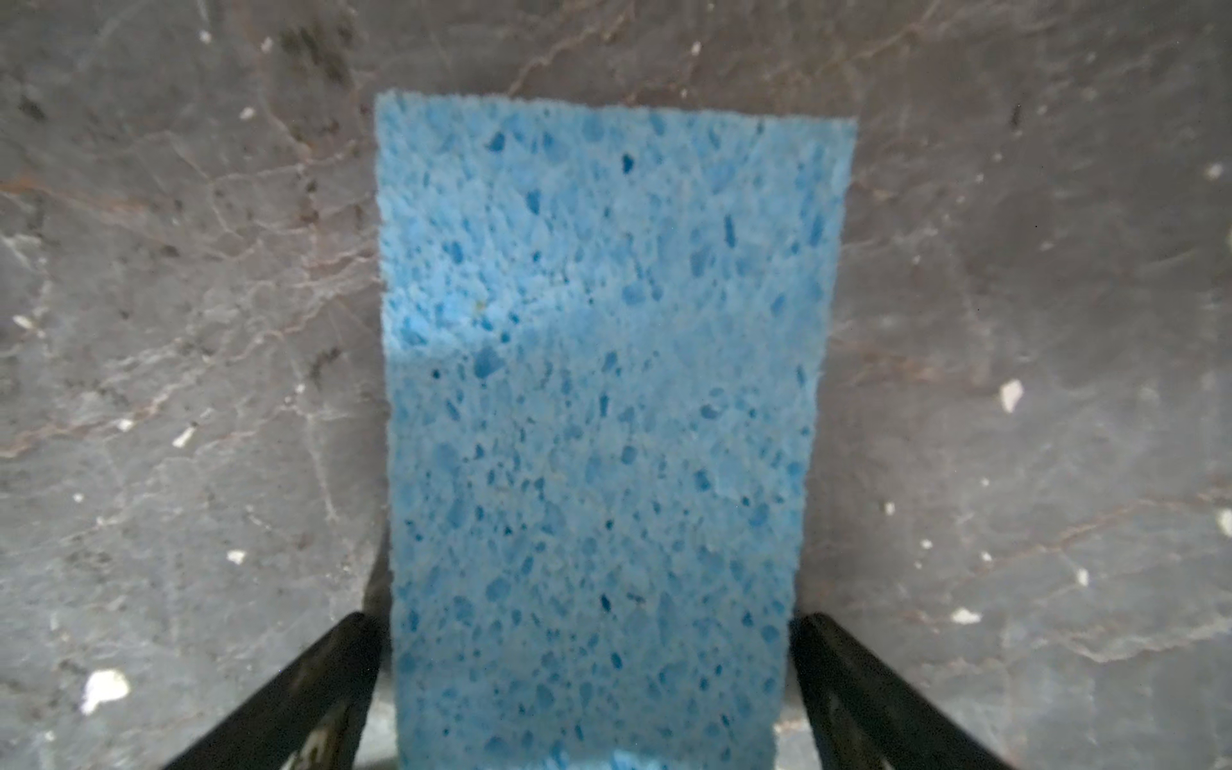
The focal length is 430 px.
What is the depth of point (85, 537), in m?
0.093
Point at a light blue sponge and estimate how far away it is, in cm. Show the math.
Location: (609, 252)
Endpoints: (388, 430), (809, 451)
Apparent size = sqrt((809 - 388)^2 + (451 - 430)^2) = 422 px
True size: about 7.4 cm
Distance = focal length * true size / apparent size = 430 * 7.4 / 422 = 7.5 cm
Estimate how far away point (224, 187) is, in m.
0.082
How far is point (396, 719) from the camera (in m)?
0.083
